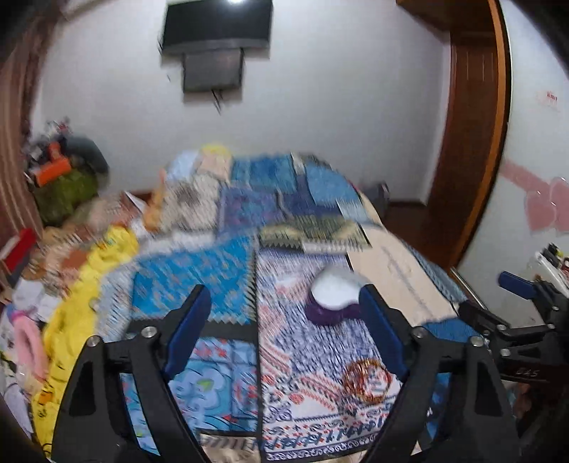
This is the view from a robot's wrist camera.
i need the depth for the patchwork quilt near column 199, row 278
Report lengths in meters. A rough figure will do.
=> 0.33 m.
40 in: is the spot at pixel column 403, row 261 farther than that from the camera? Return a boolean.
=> False
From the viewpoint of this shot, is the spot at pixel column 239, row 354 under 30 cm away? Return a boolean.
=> True
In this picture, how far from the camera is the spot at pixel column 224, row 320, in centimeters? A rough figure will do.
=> 26 cm.
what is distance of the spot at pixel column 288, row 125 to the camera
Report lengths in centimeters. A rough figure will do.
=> 146 cm.
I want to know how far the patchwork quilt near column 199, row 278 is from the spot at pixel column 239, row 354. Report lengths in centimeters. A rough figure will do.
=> 15 cm.
